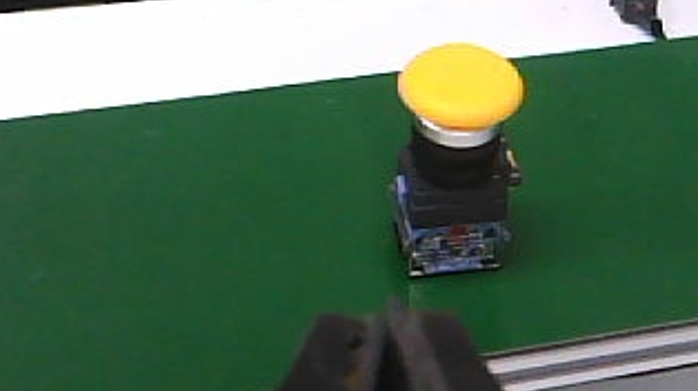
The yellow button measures 3.7cm across.
